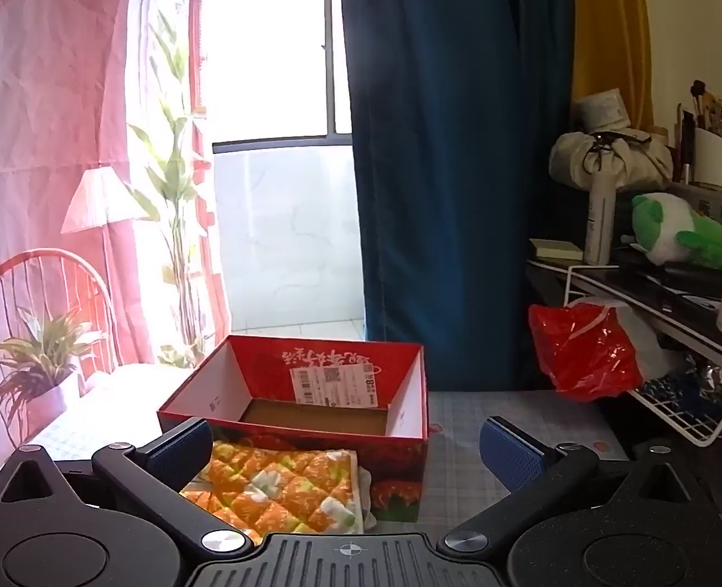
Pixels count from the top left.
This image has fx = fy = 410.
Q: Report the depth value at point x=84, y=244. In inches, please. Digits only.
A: 26.9
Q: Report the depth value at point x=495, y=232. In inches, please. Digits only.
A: 24.4
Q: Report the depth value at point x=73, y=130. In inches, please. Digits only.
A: 24.1
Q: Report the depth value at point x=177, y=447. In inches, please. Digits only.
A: 3.9
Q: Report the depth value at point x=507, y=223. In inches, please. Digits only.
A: 24.1
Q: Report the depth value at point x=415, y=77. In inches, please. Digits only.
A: 23.0
